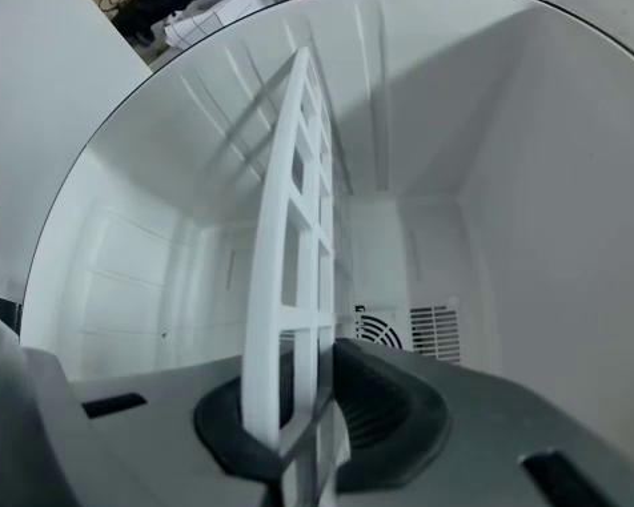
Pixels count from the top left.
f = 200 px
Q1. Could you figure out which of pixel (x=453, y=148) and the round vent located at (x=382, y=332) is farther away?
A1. The round vent located at (x=382, y=332).

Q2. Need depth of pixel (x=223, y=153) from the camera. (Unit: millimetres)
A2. 164 mm.

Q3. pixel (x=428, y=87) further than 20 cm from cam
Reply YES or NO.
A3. NO.

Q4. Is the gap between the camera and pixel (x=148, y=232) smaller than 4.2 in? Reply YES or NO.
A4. NO.

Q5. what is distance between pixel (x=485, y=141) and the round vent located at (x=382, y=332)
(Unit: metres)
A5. 0.195 m.

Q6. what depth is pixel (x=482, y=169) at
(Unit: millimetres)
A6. 141 mm.

